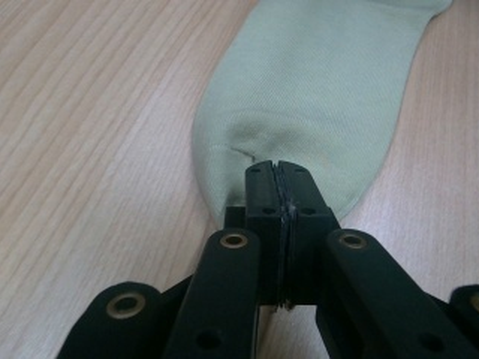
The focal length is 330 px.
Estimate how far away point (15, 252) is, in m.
0.105
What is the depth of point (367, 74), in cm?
14.3
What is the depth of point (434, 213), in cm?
11.5
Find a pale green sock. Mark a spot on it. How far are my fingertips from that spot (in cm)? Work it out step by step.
Where the fingertips would meet: at (271, 201), depth ≈ 11.4 cm
Pale green sock: at (300, 106), depth ≈ 12.6 cm
Ahead = object depth - fingertip depth = 12.6 - 11.4 = 1.2 cm
Right of the fingertips ≈ 1.2 cm
Down from the fingertips ≈ -3.6 cm
Distance = √(ahead² + right² + down²) = √(1.2² + 1.2² + (-3.6)²) = 4.0 cm
